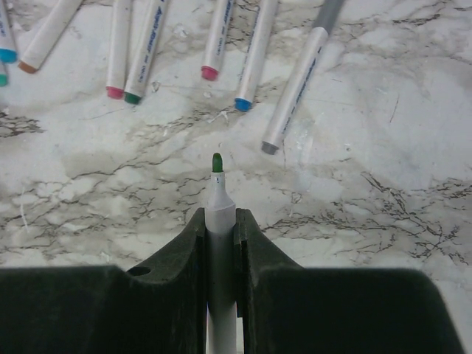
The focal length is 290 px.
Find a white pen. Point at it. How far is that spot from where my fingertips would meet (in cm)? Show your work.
Where the fingertips would meet: at (223, 214), depth ≈ 14.9 cm
White pen: at (276, 132), depth ≈ 20.7 cm
Ahead = object depth − fingertip depth = 20.7 − 14.9 = 5.8 cm
Right of the fingertips ≈ 3.4 cm
Down from the fingertips ≈ -5.1 cm
Total distance = √(ahead² + right² + down²) = √(5.8² + 3.4² + (-5.1)²) = 8.4 cm
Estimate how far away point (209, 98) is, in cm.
21.9
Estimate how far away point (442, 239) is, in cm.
20.7
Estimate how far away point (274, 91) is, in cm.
21.3
